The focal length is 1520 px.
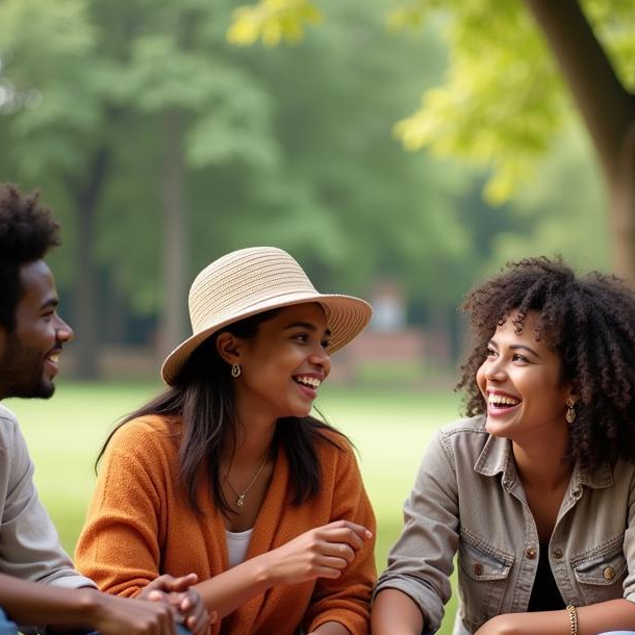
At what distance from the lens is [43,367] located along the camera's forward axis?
13.9 ft

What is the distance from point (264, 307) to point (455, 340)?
49.1m

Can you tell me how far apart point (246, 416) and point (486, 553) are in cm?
91

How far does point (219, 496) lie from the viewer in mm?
4781

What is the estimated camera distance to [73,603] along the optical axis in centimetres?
380

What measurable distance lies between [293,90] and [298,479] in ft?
126

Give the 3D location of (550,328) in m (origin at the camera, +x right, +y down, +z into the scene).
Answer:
(0.75, 0.03, 4.85)

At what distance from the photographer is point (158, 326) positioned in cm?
4479

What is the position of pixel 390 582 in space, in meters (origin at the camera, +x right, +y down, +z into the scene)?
(0.24, 0.85, 4.85)

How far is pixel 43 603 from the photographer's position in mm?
3811

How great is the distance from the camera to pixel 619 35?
16914mm

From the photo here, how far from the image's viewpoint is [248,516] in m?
4.89

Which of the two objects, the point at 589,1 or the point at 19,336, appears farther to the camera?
the point at 589,1

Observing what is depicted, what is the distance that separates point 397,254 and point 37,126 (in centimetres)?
1274

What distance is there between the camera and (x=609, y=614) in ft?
15.5

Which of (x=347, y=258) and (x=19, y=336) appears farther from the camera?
(x=347, y=258)

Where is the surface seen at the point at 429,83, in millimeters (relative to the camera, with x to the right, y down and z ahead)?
(3223, -6708, 43876)

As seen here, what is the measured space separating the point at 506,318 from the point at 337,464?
2.42 ft

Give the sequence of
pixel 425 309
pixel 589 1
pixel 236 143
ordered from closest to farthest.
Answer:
pixel 589 1, pixel 236 143, pixel 425 309

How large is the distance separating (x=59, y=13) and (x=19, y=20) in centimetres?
99

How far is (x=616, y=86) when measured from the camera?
9655 mm

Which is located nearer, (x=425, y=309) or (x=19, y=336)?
(x=19, y=336)

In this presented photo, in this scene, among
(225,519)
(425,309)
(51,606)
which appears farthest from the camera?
(425,309)
